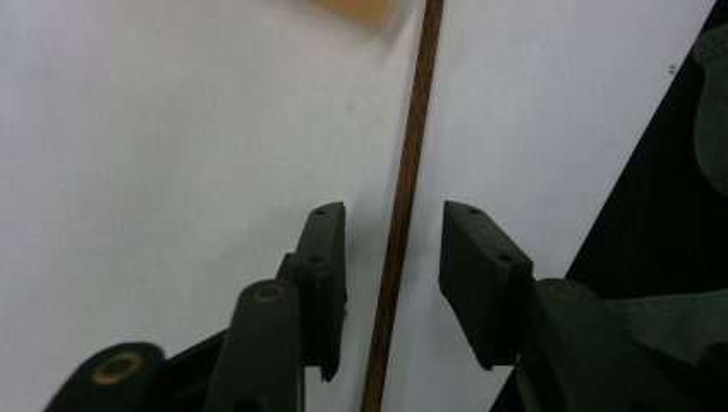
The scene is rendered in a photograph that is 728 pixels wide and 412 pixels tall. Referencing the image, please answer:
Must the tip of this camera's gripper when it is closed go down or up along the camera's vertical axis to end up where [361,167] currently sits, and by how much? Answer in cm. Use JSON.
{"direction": "up", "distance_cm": 1.9}

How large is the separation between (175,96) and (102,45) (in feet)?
0.092

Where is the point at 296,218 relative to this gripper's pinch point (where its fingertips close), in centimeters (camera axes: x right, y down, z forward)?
(-3.2, -0.2, 0.6)

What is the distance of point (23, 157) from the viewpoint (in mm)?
115

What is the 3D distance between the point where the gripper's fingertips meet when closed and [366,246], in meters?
0.013

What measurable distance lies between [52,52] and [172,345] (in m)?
0.100

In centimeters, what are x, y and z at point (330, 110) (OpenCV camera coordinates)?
(-1.0, -3.0, 11.9)

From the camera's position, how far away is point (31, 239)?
4.54 inches

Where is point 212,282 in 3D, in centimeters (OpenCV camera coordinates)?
(-4.8, 2.4, 11.7)

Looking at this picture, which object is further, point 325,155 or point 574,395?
point 325,155

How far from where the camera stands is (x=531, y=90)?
0.121m

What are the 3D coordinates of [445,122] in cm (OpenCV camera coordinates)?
(2.7, -2.7, 12.0)

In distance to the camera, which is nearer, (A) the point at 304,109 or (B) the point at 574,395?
(B) the point at 574,395

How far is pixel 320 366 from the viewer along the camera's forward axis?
2.96 inches

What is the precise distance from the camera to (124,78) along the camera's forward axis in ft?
0.382

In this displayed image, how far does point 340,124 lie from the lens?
11.9 centimetres

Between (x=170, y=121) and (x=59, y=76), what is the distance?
3.7 cm

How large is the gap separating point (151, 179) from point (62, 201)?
2.9 centimetres

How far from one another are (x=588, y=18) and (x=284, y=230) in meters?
0.122

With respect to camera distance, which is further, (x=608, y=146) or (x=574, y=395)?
(x=608, y=146)

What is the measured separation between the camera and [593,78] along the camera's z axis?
0.122 m

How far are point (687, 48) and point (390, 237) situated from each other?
118 millimetres

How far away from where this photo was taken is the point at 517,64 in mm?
121

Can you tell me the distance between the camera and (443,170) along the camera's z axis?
0.395ft

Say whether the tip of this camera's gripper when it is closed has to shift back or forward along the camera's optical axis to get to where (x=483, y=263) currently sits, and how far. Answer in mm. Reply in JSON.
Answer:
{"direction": "back", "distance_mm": 37}
